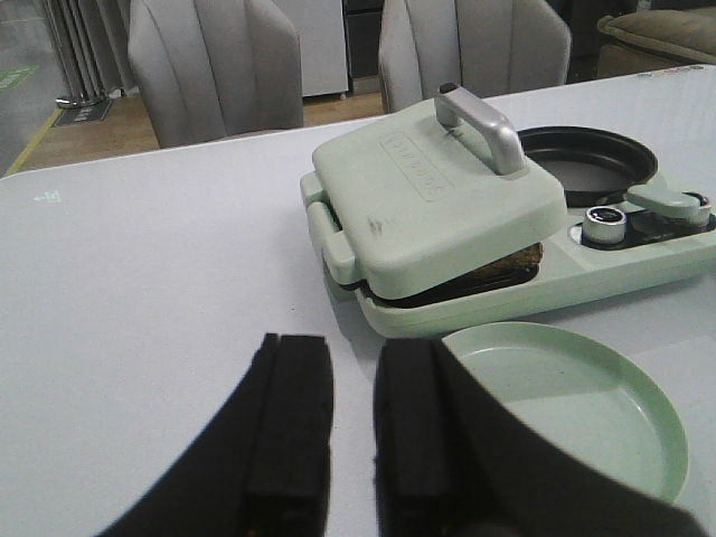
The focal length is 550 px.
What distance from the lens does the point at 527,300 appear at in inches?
17.32

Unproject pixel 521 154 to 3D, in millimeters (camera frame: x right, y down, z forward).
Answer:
(128, -70, 432)

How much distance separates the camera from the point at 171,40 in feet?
5.137

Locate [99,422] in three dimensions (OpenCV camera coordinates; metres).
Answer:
(-0.198, 0.136, 0.423)

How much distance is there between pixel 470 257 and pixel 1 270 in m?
0.528

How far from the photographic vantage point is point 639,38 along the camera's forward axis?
1683 millimetres

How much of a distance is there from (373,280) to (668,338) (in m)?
0.251

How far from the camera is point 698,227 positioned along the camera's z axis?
0.475 meters

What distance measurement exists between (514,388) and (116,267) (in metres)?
0.436

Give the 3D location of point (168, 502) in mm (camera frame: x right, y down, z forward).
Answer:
(-23, 31, 66)

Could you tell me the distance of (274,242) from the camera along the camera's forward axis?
62.6cm

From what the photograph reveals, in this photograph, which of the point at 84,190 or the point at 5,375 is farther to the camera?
the point at 84,190

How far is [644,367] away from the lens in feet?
1.401

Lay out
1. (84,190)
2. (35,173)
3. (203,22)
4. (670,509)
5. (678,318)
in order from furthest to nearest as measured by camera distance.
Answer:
(203,22)
(35,173)
(84,190)
(678,318)
(670,509)

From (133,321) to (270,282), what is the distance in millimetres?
133

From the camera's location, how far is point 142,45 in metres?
1.482

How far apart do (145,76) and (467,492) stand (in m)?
1.609

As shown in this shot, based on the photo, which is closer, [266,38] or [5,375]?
[5,375]

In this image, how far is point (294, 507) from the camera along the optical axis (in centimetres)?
7.3

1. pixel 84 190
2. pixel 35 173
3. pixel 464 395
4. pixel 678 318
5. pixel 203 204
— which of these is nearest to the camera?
pixel 464 395

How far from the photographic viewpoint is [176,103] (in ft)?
5.204

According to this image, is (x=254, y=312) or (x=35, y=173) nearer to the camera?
(x=254, y=312)

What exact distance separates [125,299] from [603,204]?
18.61 inches
